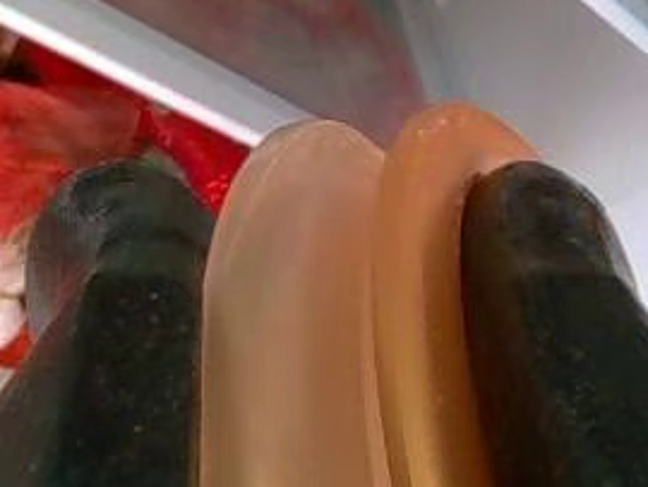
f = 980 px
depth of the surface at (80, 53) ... 15 inches.
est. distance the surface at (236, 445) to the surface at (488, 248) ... 1 inch.
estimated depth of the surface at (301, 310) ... 3 inches.
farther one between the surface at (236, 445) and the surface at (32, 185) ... The surface at (32, 185).
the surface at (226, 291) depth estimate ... 3 inches.
